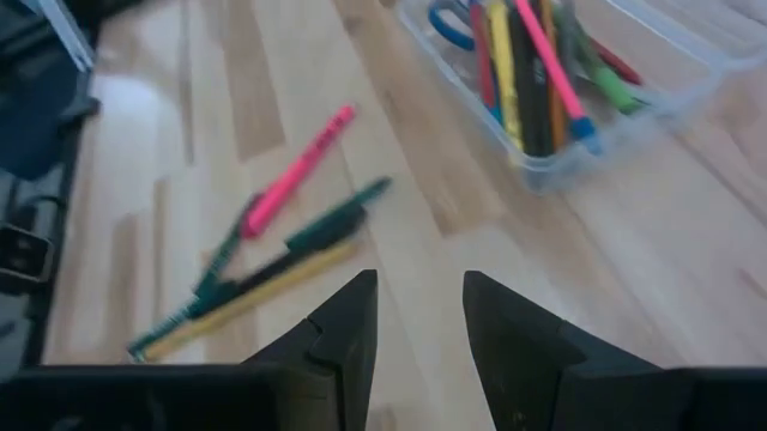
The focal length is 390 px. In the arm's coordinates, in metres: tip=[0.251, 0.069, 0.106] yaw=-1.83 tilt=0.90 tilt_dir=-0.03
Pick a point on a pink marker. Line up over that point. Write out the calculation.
Pink marker: pixel (261, 213)
Where the gripper would land: (465, 359)
Gap right in the picture ≈ -0.145 m
Gap up in the picture ≈ 0.113 m
Picture right, in the arm's axes = (cos(yaw), sin(yaw)) = (cos(-1.83), sin(-1.83)) = (-0.256, -0.967)
Picture up, in the arm's axes = (-sin(yaw), cos(yaw)) = (0.967, -0.256)
Move = gap right * picture right + gap up * picture up = -0.145 * (-0.256, -0.967) + 0.113 * (0.967, -0.256) = (0.146, 0.111) m
New position = tip + move = (0.251, 0.069) + (0.146, 0.111) = (0.397, 0.180) m
Length of the move = sqrt(0.146^2 + 0.111^2) = 0.183 m
Lined up already (within 0.02 m)? 0.183 >= 0.02, so no
